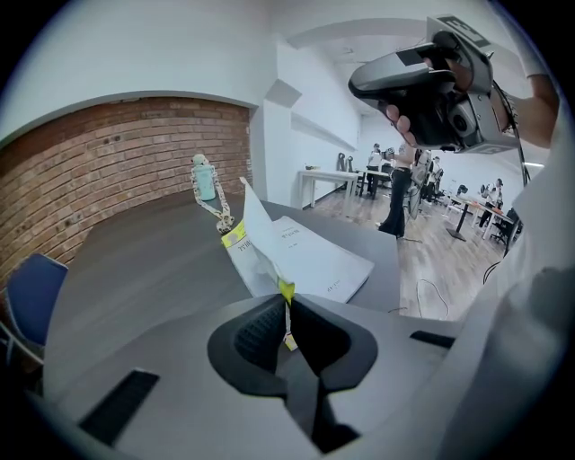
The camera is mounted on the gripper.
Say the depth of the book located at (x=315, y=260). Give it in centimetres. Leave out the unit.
26.0

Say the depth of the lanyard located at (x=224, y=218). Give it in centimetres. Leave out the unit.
39.2

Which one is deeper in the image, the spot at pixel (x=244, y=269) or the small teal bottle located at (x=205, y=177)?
small teal bottle located at (x=205, y=177)

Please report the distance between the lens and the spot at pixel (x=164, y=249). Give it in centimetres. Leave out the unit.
29.8

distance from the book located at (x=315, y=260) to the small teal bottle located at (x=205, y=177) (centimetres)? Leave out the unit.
67.2

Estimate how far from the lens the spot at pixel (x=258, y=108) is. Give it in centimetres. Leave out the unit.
109.3

